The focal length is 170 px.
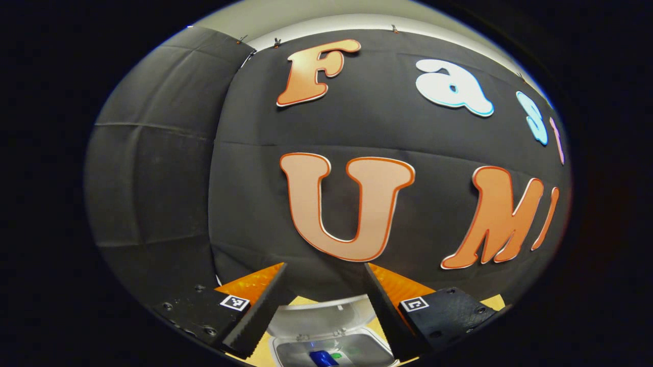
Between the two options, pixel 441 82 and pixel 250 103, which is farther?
pixel 250 103

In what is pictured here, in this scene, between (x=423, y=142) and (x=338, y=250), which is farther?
(x=338, y=250)

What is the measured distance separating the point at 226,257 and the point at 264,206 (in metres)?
0.343

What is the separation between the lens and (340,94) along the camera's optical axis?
416 mm

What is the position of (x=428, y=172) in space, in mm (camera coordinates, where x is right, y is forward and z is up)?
(236, 326, 38)

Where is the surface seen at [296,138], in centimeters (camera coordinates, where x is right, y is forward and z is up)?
(-9.0, 46.2, 16.1)

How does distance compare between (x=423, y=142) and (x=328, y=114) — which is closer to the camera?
(x=423, y=142)

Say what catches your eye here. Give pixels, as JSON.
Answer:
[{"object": "blue pop can", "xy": [322, 358]}]

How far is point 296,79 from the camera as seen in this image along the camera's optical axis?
0.472 metres

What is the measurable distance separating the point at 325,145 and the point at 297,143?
0.092 m

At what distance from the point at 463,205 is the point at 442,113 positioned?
272 mm

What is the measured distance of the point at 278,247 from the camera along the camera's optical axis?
0.501 meters

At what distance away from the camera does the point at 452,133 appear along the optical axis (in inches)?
11.90

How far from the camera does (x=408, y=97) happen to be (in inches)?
13.59

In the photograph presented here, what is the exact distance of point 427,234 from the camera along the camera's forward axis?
33.7cm

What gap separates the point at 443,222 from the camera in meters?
0.318

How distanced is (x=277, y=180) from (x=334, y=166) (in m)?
0.191

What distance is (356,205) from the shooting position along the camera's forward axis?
39.7cm
